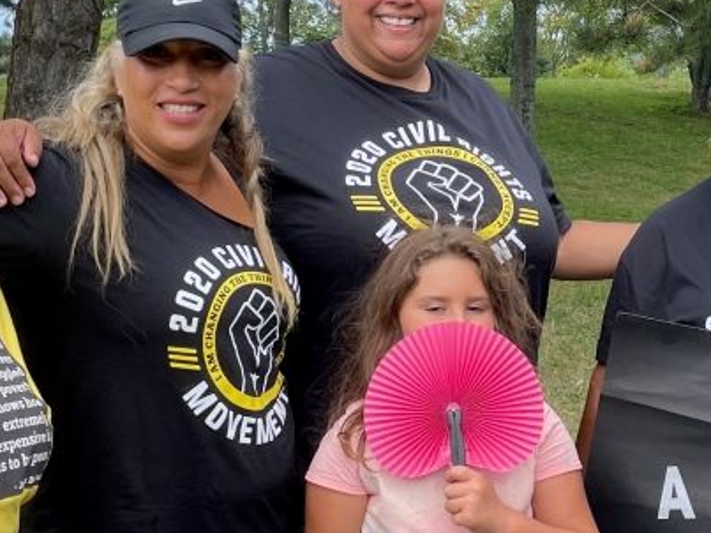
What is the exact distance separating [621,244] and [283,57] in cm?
95

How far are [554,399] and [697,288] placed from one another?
18.0ft

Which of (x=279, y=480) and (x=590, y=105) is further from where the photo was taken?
(x=590, y=105)

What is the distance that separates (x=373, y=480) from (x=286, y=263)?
0.53 m

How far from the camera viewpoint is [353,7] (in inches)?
130

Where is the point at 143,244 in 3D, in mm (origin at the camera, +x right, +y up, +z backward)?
(-389, 42, -2739)

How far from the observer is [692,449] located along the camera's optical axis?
308 cm

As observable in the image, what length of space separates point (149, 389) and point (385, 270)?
0.50m

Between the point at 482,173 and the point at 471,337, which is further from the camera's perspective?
the point at 482,173

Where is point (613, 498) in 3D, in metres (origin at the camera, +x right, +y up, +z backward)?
(0.57, -0.52, -3.12)

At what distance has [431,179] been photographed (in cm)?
322

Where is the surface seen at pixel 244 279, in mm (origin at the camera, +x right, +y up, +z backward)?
(-210, -25, -2816)

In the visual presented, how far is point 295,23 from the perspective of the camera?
42594mm

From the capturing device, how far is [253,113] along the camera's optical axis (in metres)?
3.19

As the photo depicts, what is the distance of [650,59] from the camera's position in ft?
38.4

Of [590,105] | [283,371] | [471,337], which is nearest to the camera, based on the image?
[471,337]

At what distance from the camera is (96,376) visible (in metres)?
2.72

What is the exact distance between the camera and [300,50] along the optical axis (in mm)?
3466

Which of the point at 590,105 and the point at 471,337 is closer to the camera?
the point at 471,337

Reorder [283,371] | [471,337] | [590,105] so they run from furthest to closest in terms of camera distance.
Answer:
1. [590,105]
2. [283,371]
3. [471,337]

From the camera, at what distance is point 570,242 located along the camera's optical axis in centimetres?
350

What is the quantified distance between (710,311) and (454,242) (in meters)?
0.63

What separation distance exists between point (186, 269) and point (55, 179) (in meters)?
0.29
